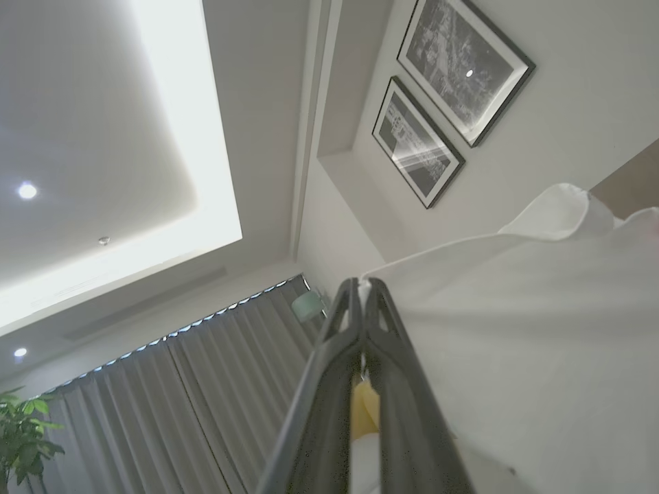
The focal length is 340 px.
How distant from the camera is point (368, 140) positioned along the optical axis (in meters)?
2.15

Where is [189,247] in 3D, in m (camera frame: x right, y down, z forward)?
(-1.196, 0.005, 2.989)

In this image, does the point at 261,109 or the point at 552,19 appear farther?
the point at 261,109

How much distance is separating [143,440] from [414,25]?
12.102 feet

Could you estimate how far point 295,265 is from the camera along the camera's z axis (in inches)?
151.53

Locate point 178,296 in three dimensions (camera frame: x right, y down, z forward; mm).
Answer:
(-1476, 486, 3400)

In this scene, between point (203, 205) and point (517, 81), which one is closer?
point (517, 81)

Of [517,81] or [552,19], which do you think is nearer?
[552,19]

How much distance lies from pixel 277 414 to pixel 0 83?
2.96m

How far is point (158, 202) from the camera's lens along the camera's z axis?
2.46m

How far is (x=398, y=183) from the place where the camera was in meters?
2.04

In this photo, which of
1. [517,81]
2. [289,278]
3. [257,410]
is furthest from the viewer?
[289,278]

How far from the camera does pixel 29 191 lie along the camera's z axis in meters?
1.92

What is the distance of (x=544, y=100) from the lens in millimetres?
1139

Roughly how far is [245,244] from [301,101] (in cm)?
154.0

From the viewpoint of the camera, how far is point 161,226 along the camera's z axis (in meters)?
2.69

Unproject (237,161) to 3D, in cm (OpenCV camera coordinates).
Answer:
(-60.8, -56.7, 230.5)

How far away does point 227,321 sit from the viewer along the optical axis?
3536mm

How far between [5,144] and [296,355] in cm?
268.7

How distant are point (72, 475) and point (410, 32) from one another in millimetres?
4047

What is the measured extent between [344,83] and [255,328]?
2.58 m

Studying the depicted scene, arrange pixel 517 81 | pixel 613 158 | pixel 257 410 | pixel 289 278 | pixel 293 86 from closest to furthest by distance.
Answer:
1. pixel 613 158
2. pixel 517 81
3. pixel 293 86
4. pixel 257 410
5. pixel 289 278

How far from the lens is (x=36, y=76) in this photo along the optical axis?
1.49 meters
